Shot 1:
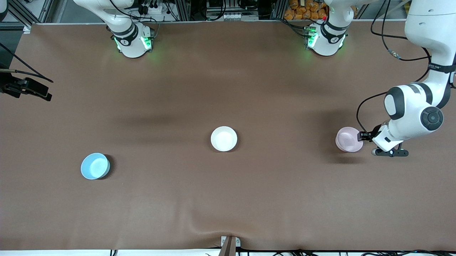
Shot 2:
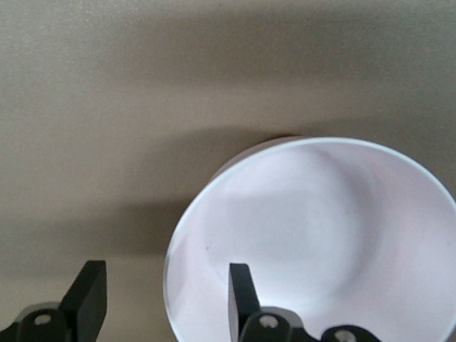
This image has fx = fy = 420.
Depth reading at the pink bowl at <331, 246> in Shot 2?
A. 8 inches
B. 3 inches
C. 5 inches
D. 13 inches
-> A. 8 inches
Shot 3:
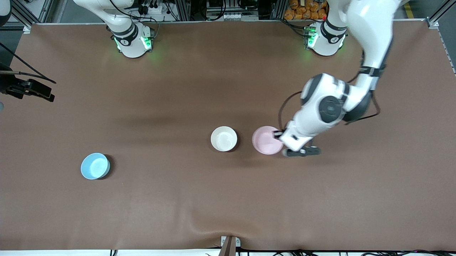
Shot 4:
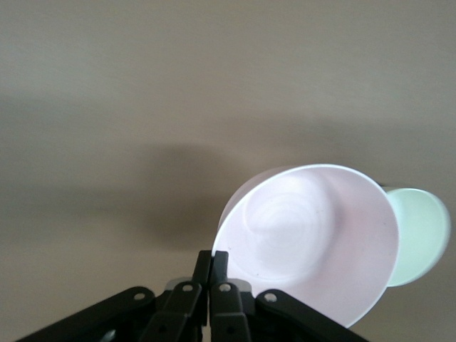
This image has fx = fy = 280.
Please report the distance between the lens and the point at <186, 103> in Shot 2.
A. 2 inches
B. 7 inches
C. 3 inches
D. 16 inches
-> B. 7 inches
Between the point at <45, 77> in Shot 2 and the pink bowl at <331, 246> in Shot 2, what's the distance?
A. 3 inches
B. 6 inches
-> B. 6 inches
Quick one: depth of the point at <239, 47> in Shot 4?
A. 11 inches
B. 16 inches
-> A. 11 inches
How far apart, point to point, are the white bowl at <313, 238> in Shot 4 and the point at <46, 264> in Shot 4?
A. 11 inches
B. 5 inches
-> A. 11 inches
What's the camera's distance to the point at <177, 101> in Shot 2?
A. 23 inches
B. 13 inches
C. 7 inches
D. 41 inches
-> C. 7 inches
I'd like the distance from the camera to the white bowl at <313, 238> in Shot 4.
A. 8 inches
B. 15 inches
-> A. 8 inches
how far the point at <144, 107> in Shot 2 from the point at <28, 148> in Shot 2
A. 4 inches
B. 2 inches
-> B. 2 inches
